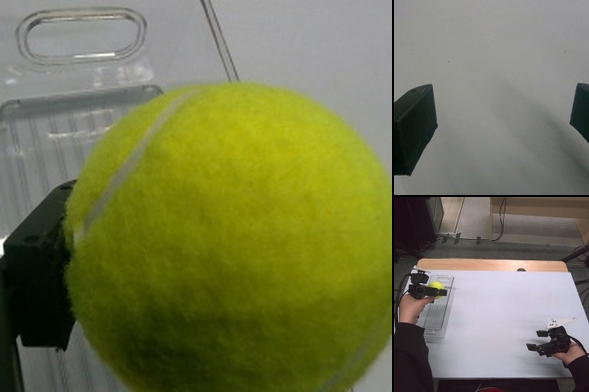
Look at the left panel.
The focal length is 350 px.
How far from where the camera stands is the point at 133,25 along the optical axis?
0.747ft

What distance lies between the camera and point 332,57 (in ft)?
0.89

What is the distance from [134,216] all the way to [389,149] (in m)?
0.25

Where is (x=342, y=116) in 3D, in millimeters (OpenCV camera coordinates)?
(103, -56, 256)

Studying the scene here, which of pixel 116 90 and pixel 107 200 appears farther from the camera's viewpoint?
pixel 116 90

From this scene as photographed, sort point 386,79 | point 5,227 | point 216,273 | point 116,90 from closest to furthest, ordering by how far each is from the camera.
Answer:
point 216,273
point 5,227
point 116,90
point 386,79

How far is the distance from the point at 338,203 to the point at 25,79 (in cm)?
19.7

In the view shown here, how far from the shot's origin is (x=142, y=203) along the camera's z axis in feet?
0.20

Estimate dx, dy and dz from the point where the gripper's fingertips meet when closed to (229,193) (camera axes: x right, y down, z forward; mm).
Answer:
(1, -7, -53)

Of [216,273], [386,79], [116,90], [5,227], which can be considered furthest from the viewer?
[386,79]

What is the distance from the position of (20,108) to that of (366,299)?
0.641ft

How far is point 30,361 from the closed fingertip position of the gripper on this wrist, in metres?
0.12

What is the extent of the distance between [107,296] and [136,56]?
0.19 meters

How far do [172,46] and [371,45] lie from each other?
165 mm

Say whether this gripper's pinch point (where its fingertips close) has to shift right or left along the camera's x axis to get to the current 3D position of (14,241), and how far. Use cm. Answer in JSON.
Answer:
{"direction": "left", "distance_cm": 4.2}

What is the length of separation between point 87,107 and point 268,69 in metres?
0.13

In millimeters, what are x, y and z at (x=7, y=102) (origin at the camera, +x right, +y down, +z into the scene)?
(-106, -53, 193)

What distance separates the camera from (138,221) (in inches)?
2.41

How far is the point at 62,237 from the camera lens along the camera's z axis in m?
0.08

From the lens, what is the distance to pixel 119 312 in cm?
6.2

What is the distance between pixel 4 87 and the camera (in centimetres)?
19.4

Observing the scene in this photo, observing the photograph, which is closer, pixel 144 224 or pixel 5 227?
pixel 144 224

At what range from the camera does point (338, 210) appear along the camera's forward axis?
6.2 centimetres

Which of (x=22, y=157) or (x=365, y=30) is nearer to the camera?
(x=22, y=157)

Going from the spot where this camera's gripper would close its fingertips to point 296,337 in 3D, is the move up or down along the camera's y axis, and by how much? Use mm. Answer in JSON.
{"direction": "down", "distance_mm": 17}

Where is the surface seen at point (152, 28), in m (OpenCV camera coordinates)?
(-0.029, -0.111, 0.232)

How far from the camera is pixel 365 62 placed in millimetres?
278
